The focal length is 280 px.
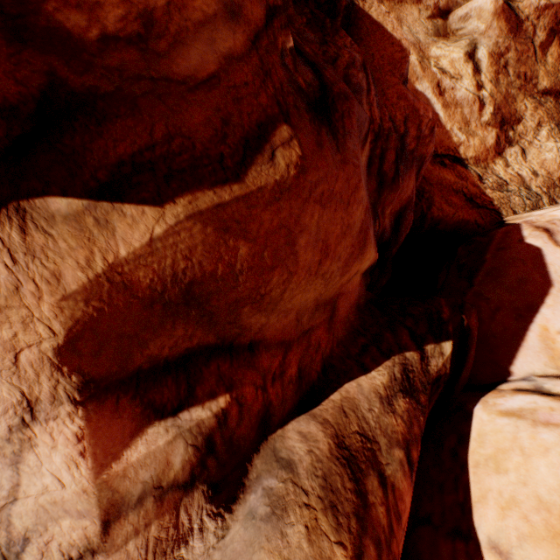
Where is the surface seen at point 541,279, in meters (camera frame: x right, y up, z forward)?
(5.80, 0.01, 6.22)

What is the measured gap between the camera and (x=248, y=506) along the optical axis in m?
1.91

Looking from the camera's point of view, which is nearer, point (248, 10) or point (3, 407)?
point (3, 407)

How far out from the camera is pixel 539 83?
9.79m

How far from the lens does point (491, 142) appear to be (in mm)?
9609

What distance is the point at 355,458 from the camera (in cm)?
235

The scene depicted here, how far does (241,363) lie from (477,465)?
3.37 m

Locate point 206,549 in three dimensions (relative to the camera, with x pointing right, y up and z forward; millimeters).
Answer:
(-451, -1667, 1729)

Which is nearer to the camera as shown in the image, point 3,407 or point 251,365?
point 3,407

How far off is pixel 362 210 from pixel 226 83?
1959 mm

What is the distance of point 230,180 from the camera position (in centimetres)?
230

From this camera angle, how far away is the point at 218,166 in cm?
229

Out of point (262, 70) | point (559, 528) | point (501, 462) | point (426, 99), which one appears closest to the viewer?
point (262, 70)

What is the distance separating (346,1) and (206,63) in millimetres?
5200

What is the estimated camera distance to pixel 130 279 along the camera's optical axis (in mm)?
2041

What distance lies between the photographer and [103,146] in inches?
87.1

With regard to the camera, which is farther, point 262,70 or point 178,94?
point 262,70

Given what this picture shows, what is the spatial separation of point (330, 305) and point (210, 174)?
2.15m

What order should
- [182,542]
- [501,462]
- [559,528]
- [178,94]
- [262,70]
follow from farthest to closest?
[501,462] > [559,528] > [262,70] > [178,94] > [182,542]

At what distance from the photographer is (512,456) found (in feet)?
11.3

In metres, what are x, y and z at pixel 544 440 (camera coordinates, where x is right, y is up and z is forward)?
(3.23, -1.96, 3.42)

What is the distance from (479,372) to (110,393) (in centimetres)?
586

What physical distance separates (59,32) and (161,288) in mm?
1896
